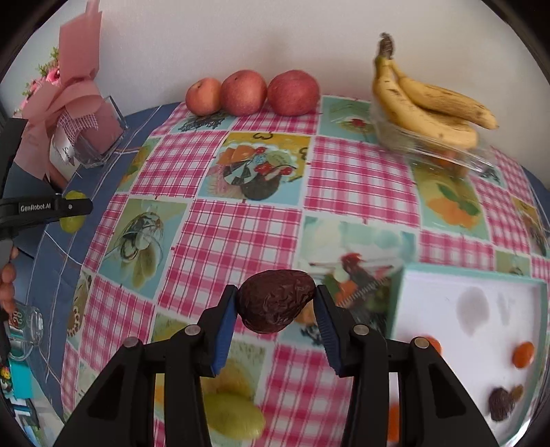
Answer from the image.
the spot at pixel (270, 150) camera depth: 9.6 in.
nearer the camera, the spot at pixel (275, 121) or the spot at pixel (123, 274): The spot at pixel (123, 274).
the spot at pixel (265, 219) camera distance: 8.0 in.
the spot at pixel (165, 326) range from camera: 6.7 in.
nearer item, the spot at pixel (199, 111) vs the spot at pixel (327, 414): The spot at pixel (327, 414).
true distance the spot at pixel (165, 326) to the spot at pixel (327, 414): 6.6 in.
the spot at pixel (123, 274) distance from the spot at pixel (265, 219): 7.1 in.
